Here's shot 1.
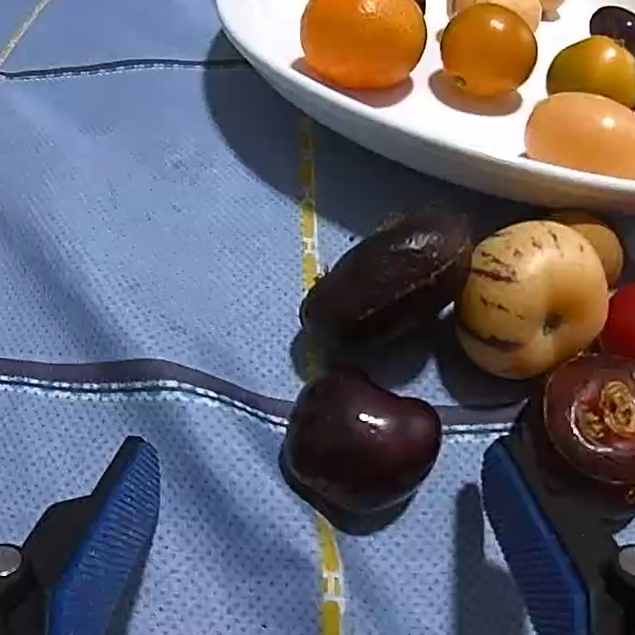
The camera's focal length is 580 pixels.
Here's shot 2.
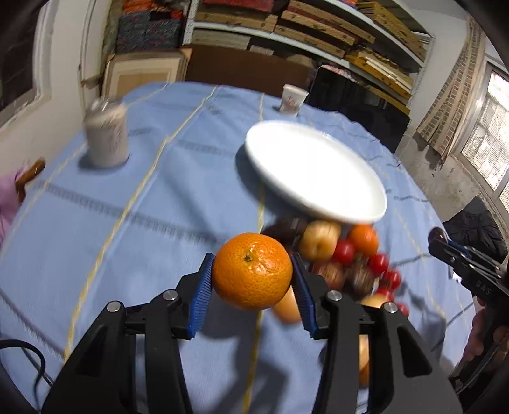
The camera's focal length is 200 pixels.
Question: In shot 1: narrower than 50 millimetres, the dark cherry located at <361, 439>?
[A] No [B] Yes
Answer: [B]

